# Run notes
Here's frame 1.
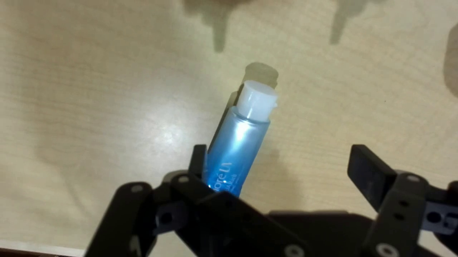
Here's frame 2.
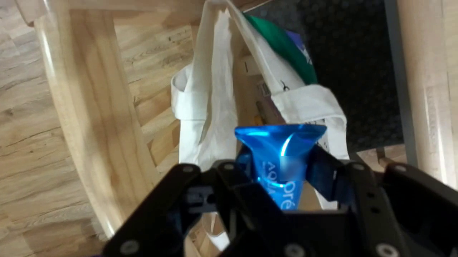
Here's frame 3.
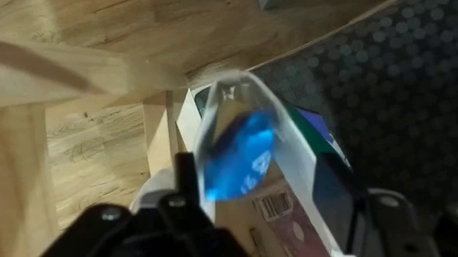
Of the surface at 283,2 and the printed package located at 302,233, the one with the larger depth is the surface at 283,2.
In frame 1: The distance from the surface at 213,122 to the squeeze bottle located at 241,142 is 1.4 inches.
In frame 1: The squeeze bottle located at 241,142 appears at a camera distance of 9.3 inches.
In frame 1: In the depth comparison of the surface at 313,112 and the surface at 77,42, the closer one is the surface at 77,42.
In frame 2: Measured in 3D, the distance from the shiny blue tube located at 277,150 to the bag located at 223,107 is 6.0 inches.
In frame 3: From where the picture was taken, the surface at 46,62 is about 7.2 inches away.
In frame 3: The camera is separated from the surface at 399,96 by 21.1 inches.
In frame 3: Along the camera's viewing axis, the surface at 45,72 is 7.1 inches out.
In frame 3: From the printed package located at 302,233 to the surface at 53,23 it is 29.6 inches.
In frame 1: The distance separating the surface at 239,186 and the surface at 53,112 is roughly 7.3 inches.
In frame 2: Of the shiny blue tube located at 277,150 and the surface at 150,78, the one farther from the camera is the surface at 150,78.
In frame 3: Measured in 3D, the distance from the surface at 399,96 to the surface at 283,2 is 20.7 inches.
